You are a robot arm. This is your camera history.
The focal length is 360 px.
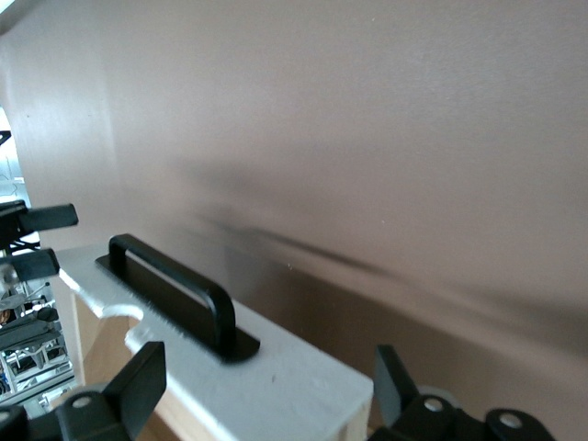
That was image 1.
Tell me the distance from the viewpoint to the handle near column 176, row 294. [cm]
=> 27 cm, roughly.
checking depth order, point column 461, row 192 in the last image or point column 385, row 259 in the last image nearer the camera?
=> The closer one is point column 461, row 192 in the last image.
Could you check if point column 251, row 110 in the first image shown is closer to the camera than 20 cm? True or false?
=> False.
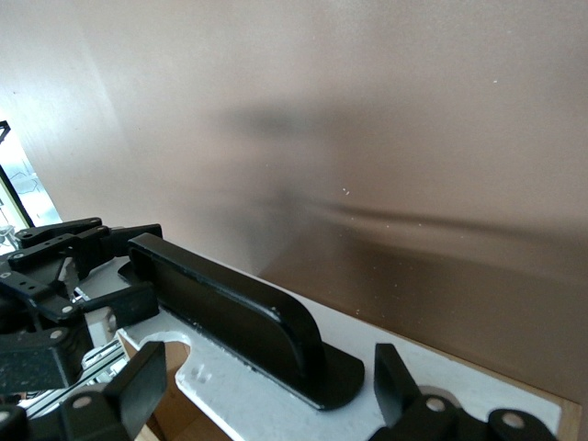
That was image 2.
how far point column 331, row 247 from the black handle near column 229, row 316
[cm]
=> It comes to 16 cm.
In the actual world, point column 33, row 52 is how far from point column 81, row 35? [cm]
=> Around 25 cm, point to point.
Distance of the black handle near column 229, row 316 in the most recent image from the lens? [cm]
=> It's 20 cm away.
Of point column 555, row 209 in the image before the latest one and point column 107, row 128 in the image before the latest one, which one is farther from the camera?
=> Point column 107, row 128 in the image before the latest one.
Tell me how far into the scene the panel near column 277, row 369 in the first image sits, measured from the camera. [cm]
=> 21 cm.
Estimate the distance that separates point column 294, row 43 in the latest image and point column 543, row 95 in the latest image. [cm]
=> Around 17 cm, point to point.
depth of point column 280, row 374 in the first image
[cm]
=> Maybe 20 cm.
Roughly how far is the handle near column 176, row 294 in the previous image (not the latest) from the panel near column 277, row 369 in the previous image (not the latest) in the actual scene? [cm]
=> My estimate is 11 cm.
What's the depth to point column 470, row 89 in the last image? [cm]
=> Maybe 20 cm.
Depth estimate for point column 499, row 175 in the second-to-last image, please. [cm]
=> Roughly 22 cm.
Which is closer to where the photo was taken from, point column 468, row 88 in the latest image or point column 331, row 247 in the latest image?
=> Point column 468, row 88 in the latest image, by the look of it.
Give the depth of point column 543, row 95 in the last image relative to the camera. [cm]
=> About 18 cm from the camera.
